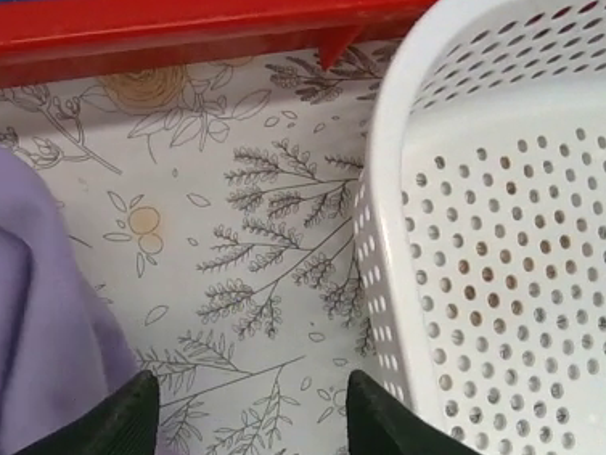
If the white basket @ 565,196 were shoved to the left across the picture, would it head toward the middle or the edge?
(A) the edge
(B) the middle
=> (B) the middle
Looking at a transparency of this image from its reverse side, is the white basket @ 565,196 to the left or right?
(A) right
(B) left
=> (B) left
